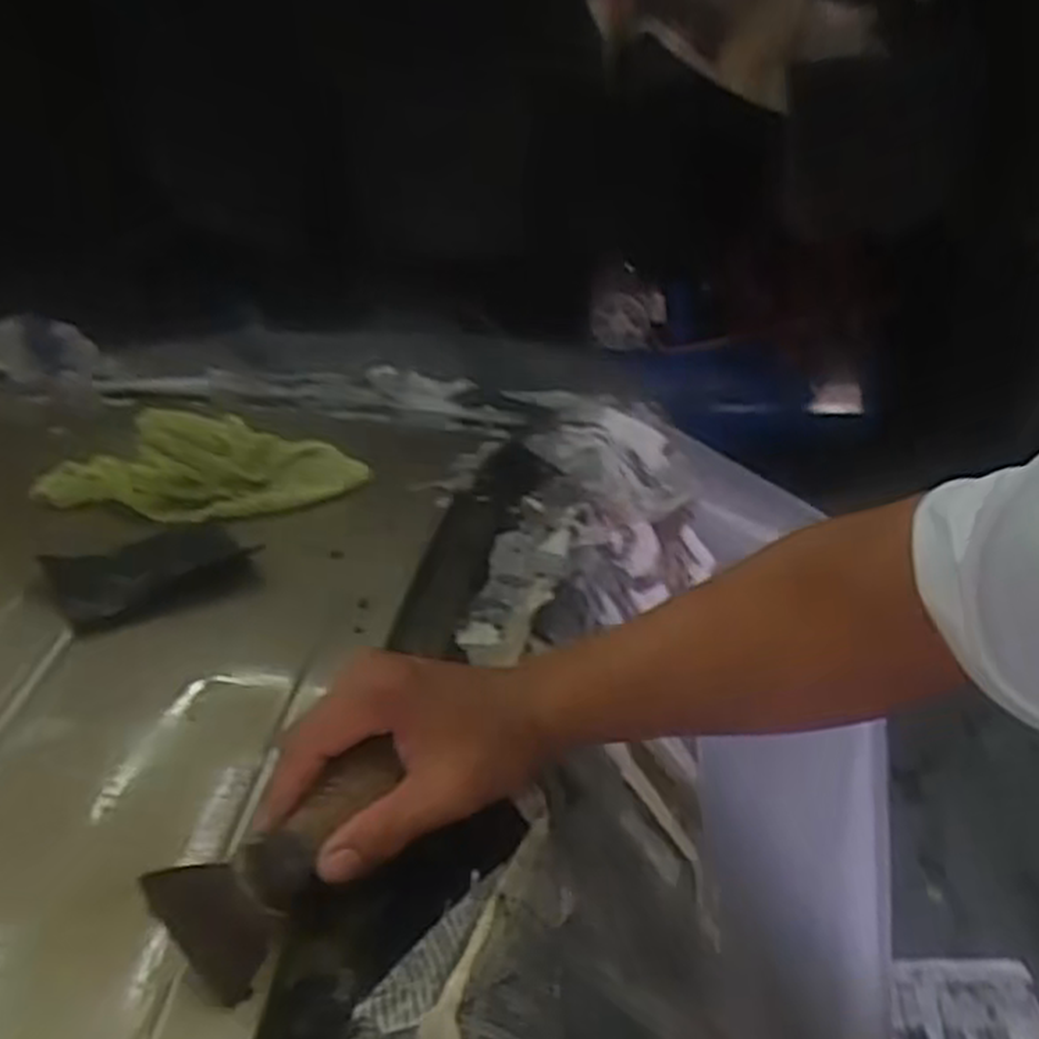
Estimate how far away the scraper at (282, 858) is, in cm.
40.9
